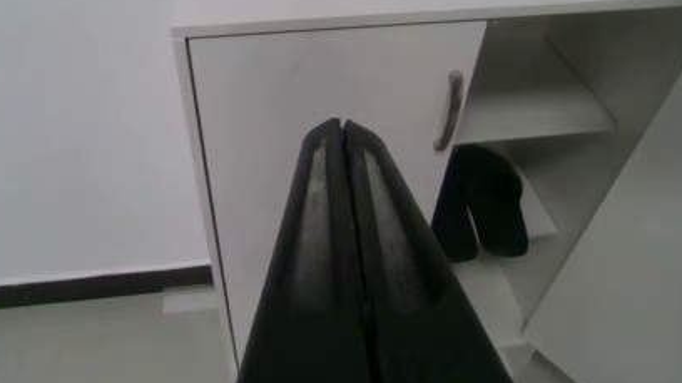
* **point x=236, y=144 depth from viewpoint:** 0.449 m.
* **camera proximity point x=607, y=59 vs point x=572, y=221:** Point x=607, y=59.
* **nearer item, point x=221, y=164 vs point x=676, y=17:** Point x=221, y=164.
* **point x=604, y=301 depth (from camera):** 0.766 m.
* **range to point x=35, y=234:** 0.892 m.
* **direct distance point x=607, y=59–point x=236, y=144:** 0.478 m.
